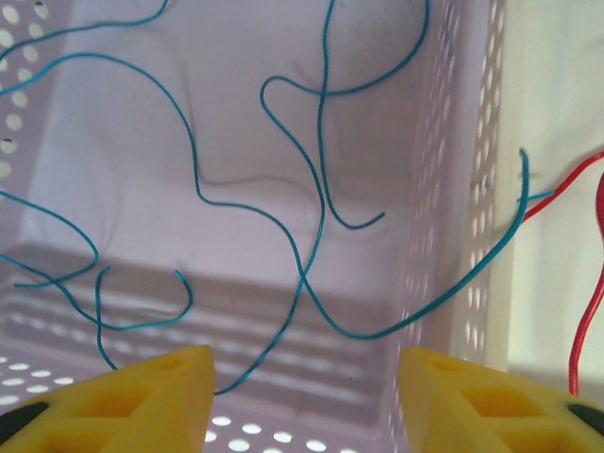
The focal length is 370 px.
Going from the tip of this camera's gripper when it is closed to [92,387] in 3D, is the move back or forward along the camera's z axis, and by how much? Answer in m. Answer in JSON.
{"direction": "back", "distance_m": 0.024}

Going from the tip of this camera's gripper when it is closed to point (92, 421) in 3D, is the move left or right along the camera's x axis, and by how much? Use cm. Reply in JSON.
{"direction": "left", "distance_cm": 3.5}

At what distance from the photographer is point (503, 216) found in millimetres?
102

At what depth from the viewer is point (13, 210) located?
0.233 meters

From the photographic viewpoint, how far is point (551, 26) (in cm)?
17.9

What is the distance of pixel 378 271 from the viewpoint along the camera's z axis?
18.3cm

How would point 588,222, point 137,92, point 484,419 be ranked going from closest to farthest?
point 484,419 < point 588,222 < point 137,92

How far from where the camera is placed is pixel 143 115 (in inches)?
8.90

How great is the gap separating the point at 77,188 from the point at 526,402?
24.9 centimetres

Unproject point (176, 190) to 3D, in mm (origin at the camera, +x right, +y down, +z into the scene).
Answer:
(-71, -22, 215)

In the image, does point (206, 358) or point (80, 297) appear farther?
point (80, 297)

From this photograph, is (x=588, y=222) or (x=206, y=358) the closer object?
(x=206, y=358)

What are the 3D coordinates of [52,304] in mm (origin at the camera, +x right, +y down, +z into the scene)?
(-150, 46, 223)

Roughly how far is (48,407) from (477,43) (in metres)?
0.137

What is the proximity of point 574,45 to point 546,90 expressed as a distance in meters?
0.025

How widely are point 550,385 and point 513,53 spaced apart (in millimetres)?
155

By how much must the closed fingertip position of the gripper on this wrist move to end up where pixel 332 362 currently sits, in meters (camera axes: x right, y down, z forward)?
(0.015, 0.032, 0.090)

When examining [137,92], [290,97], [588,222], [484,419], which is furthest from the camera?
[137,92]

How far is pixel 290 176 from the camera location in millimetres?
200

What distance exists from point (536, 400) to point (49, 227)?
0.260 m

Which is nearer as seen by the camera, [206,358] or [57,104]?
[206,358]

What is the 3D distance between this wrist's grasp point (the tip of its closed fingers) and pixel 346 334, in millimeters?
93

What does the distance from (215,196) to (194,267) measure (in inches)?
1.61

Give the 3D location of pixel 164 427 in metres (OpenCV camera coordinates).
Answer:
(-0.023, 0.034, 0.064)

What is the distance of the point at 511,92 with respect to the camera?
0.179 metres

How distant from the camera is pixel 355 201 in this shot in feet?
0.624

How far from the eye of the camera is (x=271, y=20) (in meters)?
0.214
